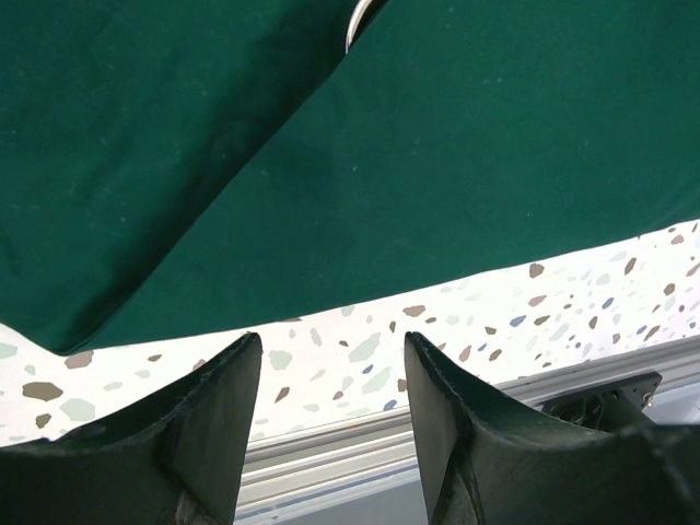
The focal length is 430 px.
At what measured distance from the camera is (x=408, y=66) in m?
0.243

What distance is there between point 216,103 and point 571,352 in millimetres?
441

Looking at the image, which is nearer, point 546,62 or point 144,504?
point 144,504

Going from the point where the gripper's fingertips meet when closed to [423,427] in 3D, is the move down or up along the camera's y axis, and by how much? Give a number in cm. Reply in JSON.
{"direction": "down", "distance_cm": 1.8}

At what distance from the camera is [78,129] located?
0.202 metres

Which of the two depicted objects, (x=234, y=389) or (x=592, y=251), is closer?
(x=234, y=389)

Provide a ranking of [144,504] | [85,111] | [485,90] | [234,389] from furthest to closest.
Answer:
[485,90]
[85,111]
[234,389]
[144,504]

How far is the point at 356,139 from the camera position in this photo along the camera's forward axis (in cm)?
25.5

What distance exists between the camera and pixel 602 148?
1.077ft

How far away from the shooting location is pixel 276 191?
25.2 centimetres

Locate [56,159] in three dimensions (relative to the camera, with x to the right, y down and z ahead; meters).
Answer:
(-0.146, -0.052, 0.205)

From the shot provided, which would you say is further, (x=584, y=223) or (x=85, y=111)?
(x=584, y=223)

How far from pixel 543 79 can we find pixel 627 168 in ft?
0.428

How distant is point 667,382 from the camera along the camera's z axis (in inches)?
23.98

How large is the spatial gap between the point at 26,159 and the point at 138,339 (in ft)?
0.377

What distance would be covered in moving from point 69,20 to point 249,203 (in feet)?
0.377

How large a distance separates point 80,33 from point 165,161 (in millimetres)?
64

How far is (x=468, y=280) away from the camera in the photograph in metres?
0.353

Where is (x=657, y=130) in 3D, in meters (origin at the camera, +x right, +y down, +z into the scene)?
(0.242, -0.109, 0.339)

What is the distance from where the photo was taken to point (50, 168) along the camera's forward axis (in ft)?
0.675

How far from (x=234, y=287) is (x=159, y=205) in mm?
70

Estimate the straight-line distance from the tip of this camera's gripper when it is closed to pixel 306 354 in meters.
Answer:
0.189

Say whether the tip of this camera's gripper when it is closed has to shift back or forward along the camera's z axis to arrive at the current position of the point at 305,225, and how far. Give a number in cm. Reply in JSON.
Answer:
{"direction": "forward", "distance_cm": 12.4}

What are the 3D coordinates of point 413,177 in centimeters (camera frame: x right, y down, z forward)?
(3.8, -5.9, 28.4)

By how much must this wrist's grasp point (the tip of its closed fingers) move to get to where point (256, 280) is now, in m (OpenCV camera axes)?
(-0.058, -0.015, 0.131)

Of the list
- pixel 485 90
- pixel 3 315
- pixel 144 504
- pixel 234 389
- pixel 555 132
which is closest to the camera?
pixel 144 504

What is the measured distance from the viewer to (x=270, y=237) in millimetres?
267
